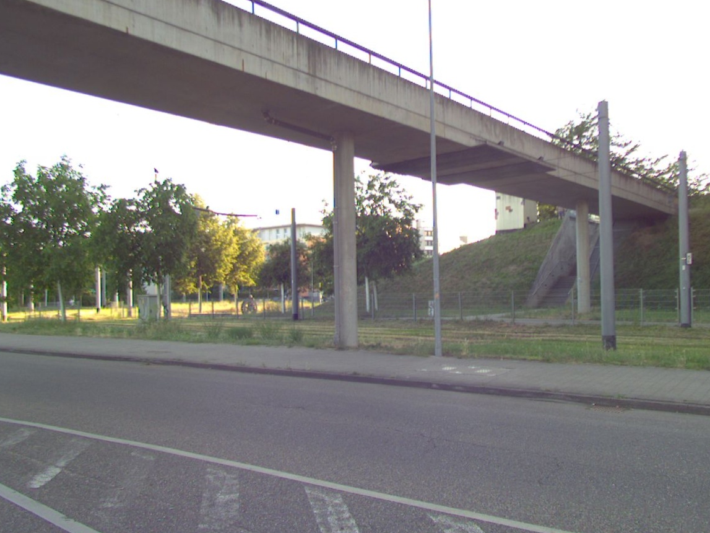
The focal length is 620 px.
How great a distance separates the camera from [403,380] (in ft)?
36.0

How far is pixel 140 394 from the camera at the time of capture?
9.82 metres

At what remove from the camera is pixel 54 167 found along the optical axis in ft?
91.7

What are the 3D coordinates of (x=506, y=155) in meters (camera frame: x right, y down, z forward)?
(5.07, -3.58, 20.74)

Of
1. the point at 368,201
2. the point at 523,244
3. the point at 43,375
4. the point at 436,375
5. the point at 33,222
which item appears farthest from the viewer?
the point at 523,244

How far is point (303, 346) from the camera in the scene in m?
17.7

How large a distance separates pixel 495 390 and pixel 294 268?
2542 centimetres

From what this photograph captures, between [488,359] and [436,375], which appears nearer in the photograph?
[436,375]

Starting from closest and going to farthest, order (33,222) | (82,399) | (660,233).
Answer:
(82,399)
(33,222)
(660,233)

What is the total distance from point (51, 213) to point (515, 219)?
105ft

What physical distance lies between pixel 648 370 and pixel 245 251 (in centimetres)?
5030

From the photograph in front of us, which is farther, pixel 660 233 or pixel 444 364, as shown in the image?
pixel 660 233

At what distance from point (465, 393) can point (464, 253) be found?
3650 cm

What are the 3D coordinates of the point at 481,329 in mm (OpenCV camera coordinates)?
(5357, 2587, 26060)

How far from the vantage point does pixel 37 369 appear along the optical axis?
46.2 feet

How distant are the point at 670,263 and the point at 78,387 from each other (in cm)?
3235

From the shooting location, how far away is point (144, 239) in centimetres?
2286

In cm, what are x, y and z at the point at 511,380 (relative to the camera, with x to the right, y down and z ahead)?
(271, 192, 1062)

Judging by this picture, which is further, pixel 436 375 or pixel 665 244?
pixel 665 244

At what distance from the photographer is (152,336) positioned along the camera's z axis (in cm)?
2261

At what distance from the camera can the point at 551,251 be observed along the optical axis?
40775 millimetres

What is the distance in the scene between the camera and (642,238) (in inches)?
1484

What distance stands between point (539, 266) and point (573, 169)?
14.9 metres
